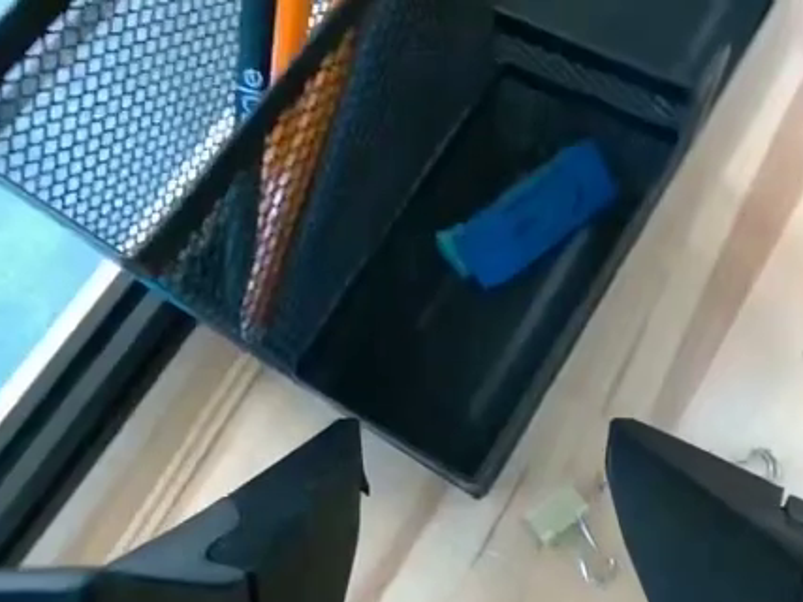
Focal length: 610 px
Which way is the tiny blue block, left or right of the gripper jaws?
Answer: right
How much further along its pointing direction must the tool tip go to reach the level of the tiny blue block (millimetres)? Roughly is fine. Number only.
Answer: 85
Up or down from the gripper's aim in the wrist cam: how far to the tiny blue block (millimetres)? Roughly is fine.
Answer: up: 30
